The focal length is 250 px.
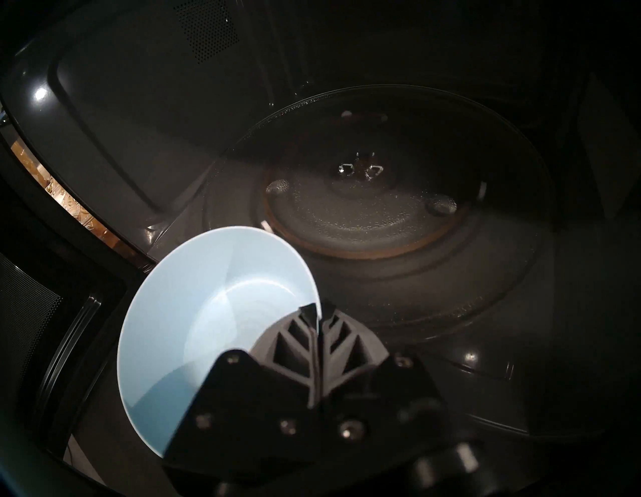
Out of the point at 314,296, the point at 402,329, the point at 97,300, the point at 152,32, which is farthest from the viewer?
the point at 97,300

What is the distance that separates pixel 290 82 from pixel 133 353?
0.38 metres

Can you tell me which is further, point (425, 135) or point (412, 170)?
point (425, 135)

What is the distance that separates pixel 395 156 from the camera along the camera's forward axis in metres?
0.24

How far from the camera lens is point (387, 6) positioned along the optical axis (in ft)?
0.79

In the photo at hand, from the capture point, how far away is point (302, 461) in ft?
0.14

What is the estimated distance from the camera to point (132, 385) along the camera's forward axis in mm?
110

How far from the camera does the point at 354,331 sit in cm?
9.1

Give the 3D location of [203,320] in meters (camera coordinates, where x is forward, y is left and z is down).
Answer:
(0.157, 0.076, 0.052)

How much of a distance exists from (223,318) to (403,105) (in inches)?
11.97

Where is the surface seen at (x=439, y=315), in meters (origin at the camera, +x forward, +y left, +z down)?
(0.142, -0.074, 0.045)

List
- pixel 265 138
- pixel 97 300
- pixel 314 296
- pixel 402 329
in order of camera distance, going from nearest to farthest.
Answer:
1. pixel 314 296
2. pixel 402 329
3. pixel 97 300
4. pixel 265 138

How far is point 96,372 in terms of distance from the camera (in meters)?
0.20

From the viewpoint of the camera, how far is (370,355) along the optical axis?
0.252ft

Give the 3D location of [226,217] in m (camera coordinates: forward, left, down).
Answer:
(0.234, 0.089, -0.025)

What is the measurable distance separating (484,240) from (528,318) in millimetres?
60

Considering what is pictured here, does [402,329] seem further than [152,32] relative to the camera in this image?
No

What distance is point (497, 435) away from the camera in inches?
4.59

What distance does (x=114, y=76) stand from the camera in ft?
0.53

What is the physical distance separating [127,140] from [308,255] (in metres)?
0.20

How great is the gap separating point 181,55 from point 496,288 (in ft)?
1.11

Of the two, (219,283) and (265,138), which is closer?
(219,283)

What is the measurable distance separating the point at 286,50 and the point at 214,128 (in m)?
0.16
